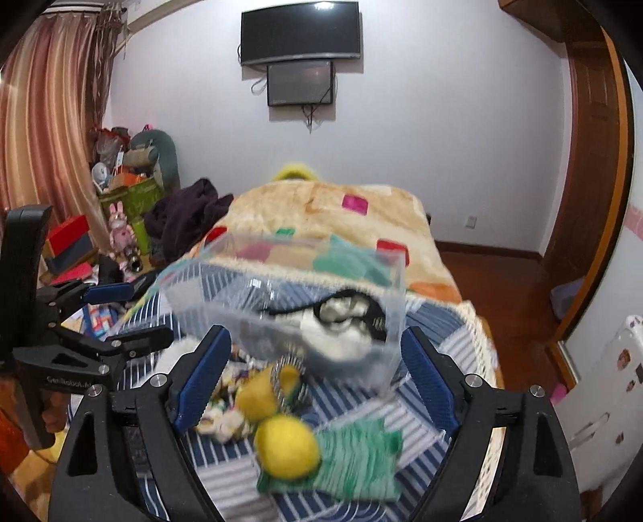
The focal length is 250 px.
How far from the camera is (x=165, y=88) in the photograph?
120.7 cm

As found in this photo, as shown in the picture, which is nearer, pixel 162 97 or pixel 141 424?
pixel 141 424

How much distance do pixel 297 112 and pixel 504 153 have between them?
1423 millimetres

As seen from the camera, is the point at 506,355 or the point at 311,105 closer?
the point at 506,355

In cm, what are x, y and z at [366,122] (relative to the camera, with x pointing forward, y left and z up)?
(128.6, -31.2, 86.3)

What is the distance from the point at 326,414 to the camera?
197 mm

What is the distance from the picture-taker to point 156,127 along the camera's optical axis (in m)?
1.377

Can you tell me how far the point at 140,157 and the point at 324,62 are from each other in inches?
53.97

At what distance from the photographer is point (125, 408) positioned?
5.2cm

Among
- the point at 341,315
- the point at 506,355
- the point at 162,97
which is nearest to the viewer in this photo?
the point at 341,315

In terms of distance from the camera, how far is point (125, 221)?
2.937 ft

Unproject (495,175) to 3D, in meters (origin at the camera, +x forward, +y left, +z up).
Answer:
(1.300, -1.253, 0.633)

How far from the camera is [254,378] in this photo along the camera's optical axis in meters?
0.180

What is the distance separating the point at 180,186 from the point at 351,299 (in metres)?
1.848

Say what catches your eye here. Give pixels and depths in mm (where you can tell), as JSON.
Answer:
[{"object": "white case", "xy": [603, 382]}, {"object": "yellow ball", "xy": [287, 446], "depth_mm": 124}, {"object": "green knit cloth", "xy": [358, 458], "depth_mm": 140}, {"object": "patchwork blanket", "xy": [322, 209], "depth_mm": 740}, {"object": "clear plastic bin", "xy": [257, 325]}]

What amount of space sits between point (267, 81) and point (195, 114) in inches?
22.82

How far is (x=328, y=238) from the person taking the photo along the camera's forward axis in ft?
1.959

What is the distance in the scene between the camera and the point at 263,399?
0.159 meters
